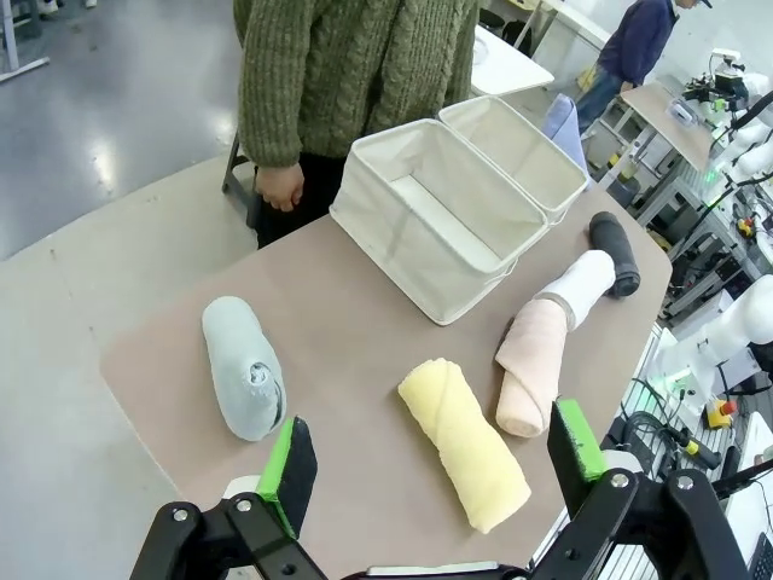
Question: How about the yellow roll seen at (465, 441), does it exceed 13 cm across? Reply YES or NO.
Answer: NO

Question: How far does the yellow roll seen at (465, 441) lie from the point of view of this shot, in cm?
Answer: 49.8

